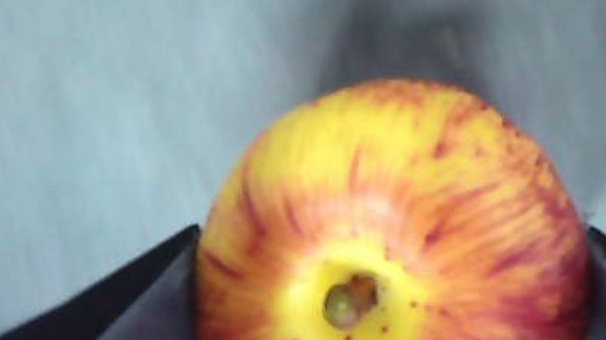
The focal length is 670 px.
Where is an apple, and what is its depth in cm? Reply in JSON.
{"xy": [393, 255], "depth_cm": 10.0}
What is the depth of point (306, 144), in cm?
10.6
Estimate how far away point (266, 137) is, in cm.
11.3
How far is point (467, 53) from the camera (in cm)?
16.3
